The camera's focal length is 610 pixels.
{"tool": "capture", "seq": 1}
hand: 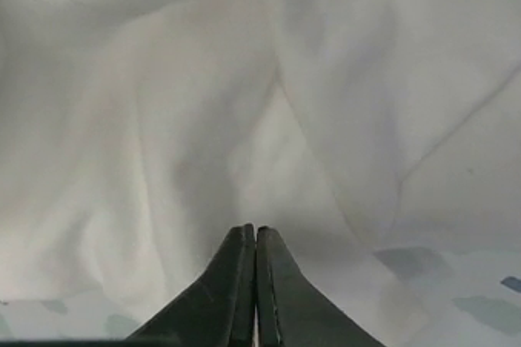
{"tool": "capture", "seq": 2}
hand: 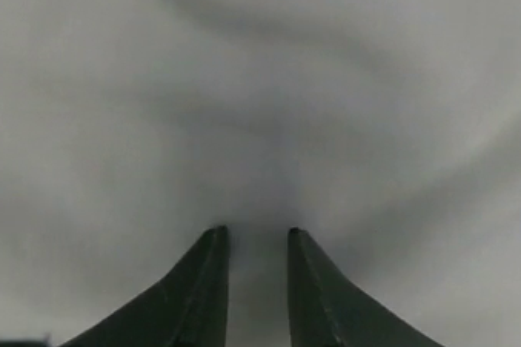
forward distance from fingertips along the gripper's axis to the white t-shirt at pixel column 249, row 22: 22 millimeters
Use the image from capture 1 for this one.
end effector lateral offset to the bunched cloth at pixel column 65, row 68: 42 millimeters to the left
